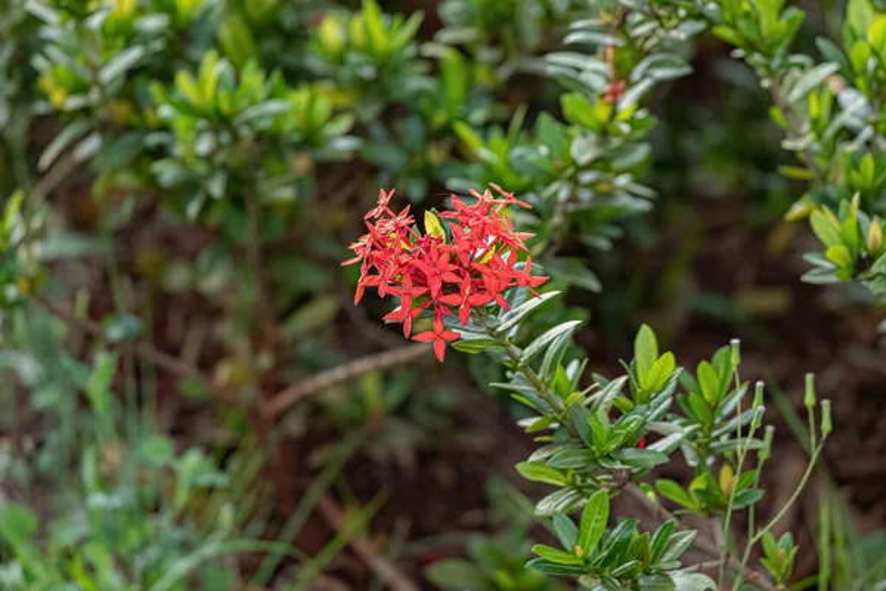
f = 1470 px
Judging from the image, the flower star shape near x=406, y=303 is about 20 mm long.
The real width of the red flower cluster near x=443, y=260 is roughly 62 mm.
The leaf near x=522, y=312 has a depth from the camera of 512 mm.
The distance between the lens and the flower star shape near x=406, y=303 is 495 mm.
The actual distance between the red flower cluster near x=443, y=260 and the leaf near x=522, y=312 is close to 40 mm.
